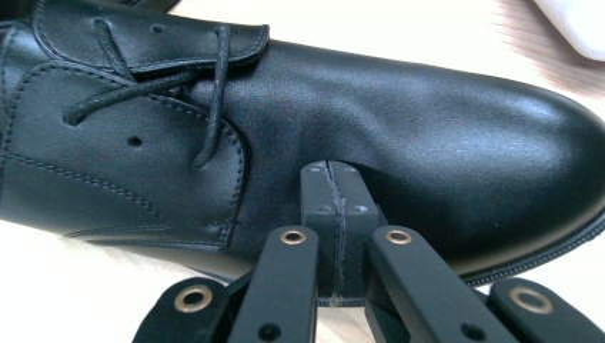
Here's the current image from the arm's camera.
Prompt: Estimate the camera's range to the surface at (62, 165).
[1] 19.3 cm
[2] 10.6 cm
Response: 2

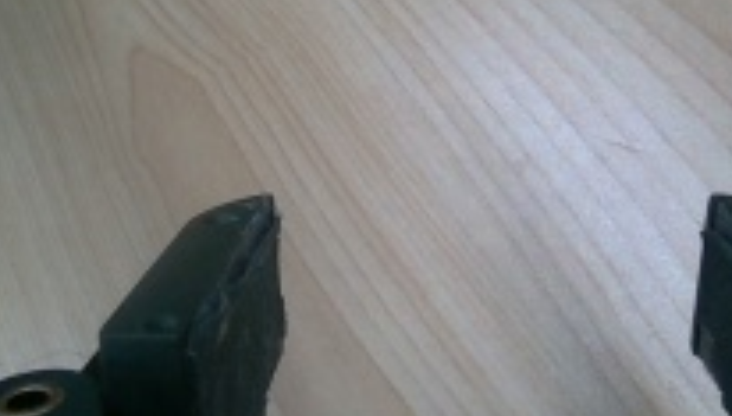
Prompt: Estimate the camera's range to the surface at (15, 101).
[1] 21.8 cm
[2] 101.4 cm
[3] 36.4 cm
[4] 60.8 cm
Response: 1

